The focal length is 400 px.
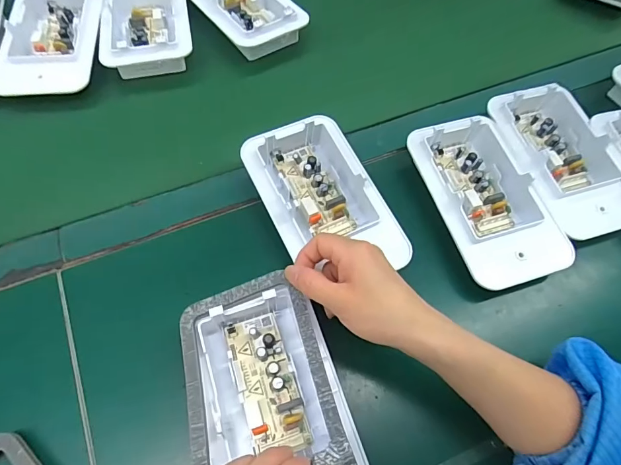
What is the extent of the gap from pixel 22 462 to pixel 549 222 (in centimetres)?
46.5

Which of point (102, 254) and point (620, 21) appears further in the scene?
point (620, 21)

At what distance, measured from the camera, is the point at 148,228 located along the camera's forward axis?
0.38 metres

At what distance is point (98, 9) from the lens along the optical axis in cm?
49.2

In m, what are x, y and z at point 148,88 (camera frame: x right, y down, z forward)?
(-0.204, -0.182, 0.507)

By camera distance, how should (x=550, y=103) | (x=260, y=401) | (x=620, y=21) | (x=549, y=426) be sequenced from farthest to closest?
(x=620, y=21) → (x=550, y=103) → (x=260, y=401) → (x=549, y=426)

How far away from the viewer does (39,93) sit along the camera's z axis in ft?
1.48

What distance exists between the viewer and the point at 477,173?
404 mm

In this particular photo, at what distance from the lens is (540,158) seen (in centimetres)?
40.1

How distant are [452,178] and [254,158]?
200 mm

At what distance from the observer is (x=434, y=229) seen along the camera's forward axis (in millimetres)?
384

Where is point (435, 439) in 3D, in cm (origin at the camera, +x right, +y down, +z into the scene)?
(13.2, 21.9, 42.5)

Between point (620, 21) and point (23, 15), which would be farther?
point (620, 21)

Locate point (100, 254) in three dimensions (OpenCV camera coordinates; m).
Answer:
(-0.192, 0.020, 0.365)

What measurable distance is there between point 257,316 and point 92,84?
13.65 inches

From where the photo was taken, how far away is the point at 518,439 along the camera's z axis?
0.895 ft

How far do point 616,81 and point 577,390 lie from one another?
0.39m

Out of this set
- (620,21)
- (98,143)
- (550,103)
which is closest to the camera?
(550,103)

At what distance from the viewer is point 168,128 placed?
1.807 feet

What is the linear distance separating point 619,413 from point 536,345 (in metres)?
0.11

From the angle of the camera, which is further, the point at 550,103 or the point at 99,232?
the point at 550,103

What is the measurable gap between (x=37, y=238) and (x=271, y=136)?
23.5 cm

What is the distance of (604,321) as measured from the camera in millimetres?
369
